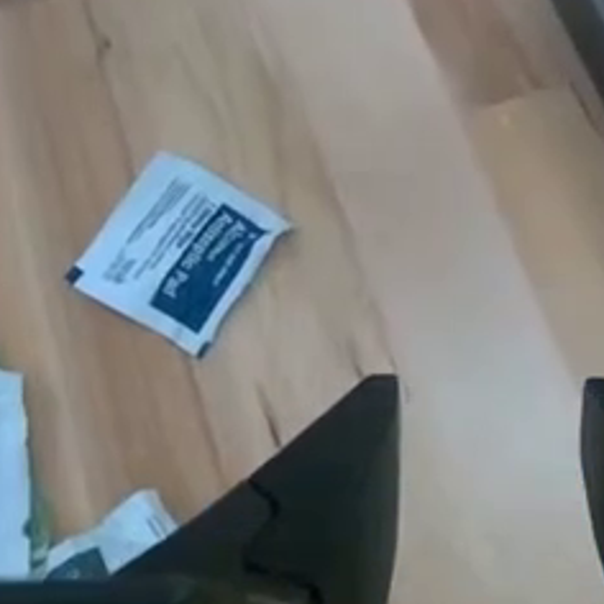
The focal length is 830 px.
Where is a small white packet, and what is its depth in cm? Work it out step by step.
Position in the image: (182, 246)
Endpoints: (131, 319), (225, 181)
Apparent span = √((225 - 131)² + (319 - 181)²) = 167 px
Real span ≈ 4.8 cm
Depth = focal length × real span / apparent span = 830 × 4.8 / 167 = 23.9 cm
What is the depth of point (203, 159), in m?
0.25
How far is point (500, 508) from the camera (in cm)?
21.7
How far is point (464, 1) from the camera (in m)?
0.27
